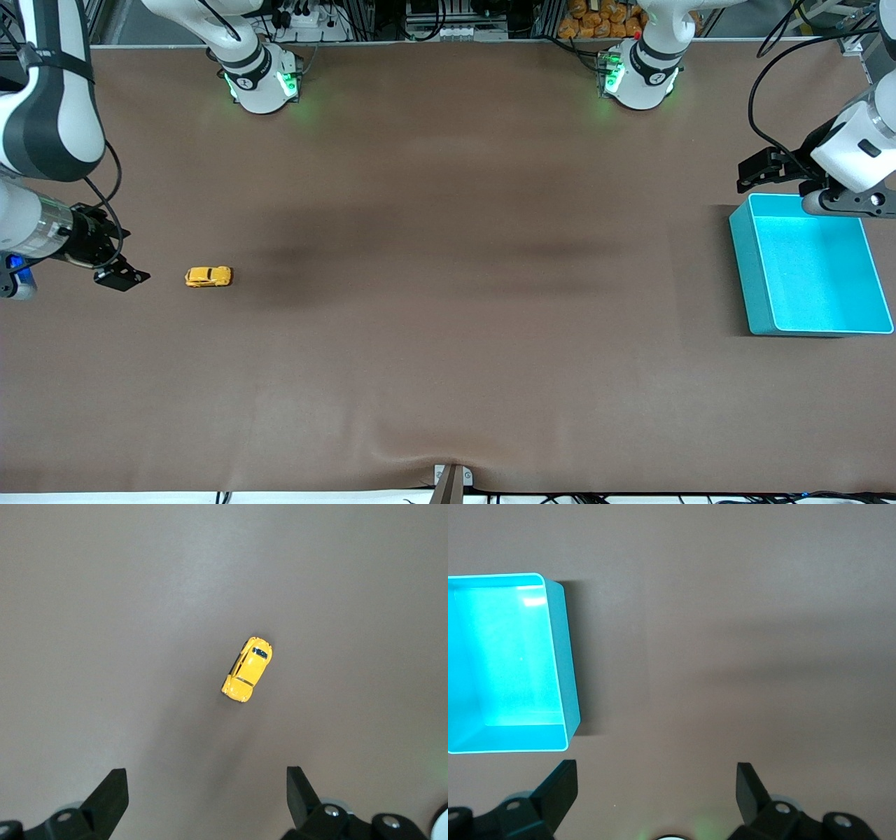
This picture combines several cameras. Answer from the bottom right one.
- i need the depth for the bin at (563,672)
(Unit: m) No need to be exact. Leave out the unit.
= 0.51
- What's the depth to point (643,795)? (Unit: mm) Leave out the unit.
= 653
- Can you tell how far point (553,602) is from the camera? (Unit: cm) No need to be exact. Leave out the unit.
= 48
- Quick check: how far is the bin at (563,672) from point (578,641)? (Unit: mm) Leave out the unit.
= 82
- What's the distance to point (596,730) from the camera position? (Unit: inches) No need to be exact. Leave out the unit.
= 24
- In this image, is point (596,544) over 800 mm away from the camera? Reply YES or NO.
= NO
